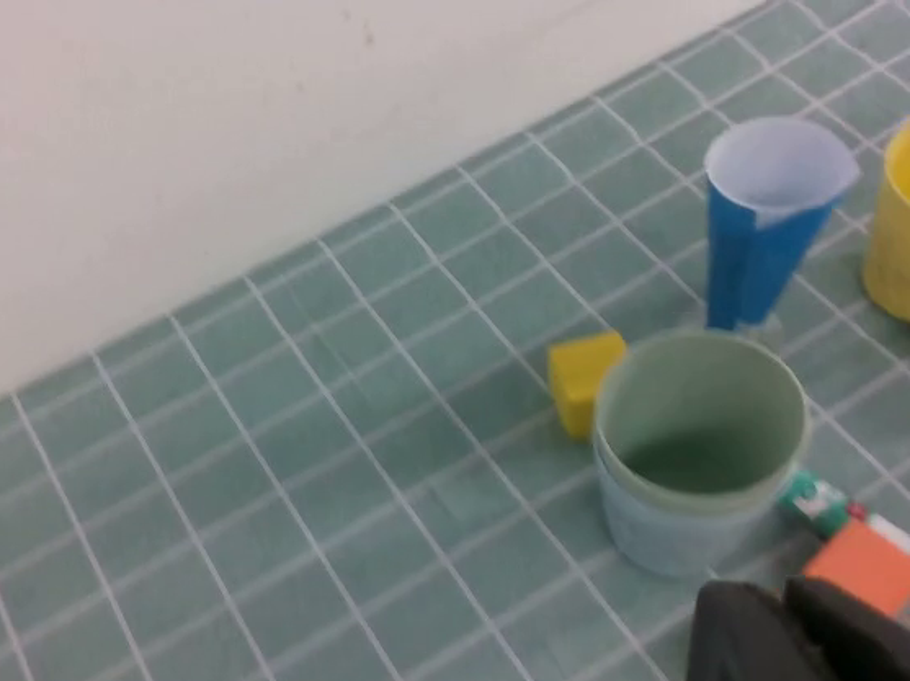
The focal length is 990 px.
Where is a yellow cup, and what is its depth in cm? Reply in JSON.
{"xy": [886, 270], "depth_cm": 48.7}
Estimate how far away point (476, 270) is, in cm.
57.0
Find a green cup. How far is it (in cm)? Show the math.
Position in the image: (701, 412)
Opposite edges: (611, 528), (767, 351)
Span in pixels = sqrt((767 - 611)**2 + (528 - 351)**2) = 236 px
Real span ~ 10.1 cm
Distance from the camera = focal length * real span / span in pixels = 990 * 10.1 / 236 = 42.4 cm
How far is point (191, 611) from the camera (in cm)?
47.4
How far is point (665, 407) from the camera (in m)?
0.430
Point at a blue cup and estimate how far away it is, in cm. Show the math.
Position in the image: (781, 172)
Opposite edges: (782, 118), (783, 289)
Span in pixels = sqrt((783 - 782)**2 + (289 - 118)**2) = 171 px
Real span ~ 7.6 cm
Distance from the camera = focal length * real span / span in pixels = 990 * 7.6 / 171 = 44.0 cm
